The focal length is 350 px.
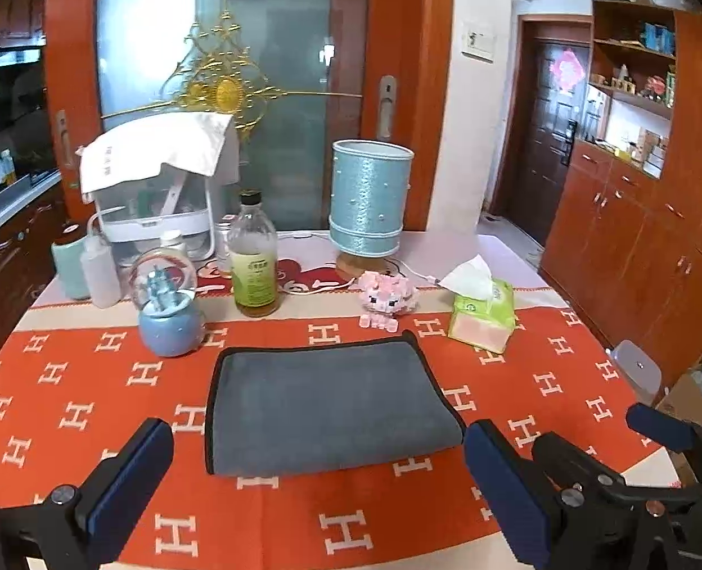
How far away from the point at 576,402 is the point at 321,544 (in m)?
0.433

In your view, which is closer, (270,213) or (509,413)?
(509,413)

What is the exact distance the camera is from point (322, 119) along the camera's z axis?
2.408 ft

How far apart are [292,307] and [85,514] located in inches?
20.48

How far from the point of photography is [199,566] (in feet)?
0.723

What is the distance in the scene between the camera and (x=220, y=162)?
2.156 ft

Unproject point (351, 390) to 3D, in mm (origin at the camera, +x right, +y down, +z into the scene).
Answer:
(2, 132, 420)

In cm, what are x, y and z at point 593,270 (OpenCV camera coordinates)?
(150.1, -13.4, 175.9)

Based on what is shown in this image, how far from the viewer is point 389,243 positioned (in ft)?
1.975

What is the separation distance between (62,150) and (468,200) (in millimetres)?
1055

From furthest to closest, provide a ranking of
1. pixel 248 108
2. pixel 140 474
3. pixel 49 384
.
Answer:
pixel 248 108 → pixel 49 384 → pixel 140 474

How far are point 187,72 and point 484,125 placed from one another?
0.701 meters

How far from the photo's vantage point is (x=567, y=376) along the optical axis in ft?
1.603

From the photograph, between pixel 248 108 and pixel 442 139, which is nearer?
pixel 248 108

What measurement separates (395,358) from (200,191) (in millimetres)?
461

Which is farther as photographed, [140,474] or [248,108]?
[248,108]

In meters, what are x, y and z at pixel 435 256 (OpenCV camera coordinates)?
(0.192, -0.068, 0.776)

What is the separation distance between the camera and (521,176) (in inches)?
118.38

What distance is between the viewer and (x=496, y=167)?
3.032 metres

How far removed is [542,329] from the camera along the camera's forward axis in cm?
58.9

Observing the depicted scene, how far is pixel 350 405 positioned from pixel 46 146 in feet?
7.185

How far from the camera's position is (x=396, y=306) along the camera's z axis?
1.730 ft

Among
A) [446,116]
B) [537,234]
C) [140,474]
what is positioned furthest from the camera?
[537,234]
